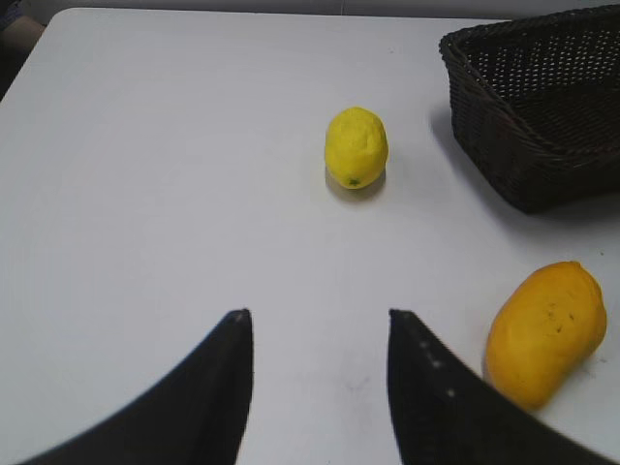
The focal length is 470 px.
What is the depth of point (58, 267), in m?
0.384
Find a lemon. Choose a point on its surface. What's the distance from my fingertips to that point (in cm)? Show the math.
Where the fingertips would meet: pixel (321, 347), depth ≈ 12.0 cm
Lemon: pixel (356, 140), depth ≈ 40.2 cm
Forward = object depth - fingertip depth = 40.2 - 12.0 = 28.2 cm
Right of the fingertips ≈ 3.4 cm
Down from the fingertips ≈ -9.9 cm
Straight-line distance = √(forward² + right² + down²) = √(28.2² + 3.4² + (-9.9)²) = 30.1 cm
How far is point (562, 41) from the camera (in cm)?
47.0
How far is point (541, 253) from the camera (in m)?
0.398
